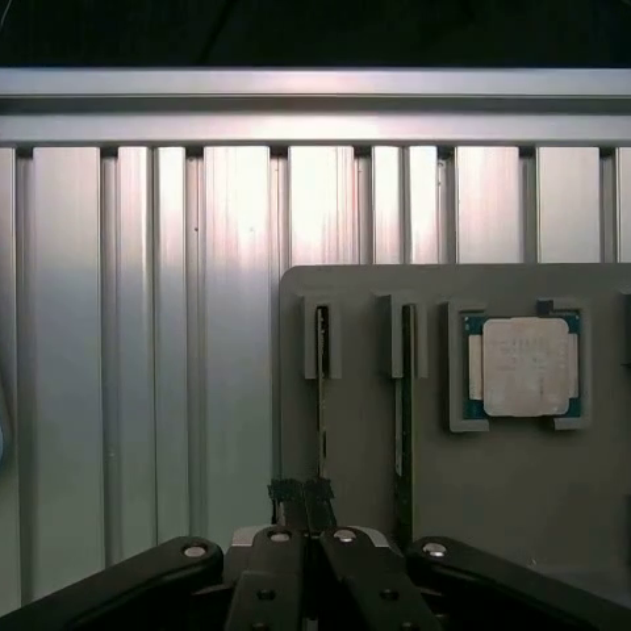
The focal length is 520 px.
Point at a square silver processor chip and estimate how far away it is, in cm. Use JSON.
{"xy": [529, 367], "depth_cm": 22.5}
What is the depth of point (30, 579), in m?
0.24
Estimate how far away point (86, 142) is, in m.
0.24
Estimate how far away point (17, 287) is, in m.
0.24
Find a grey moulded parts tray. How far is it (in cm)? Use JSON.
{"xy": [538, 492], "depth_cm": 23.8}
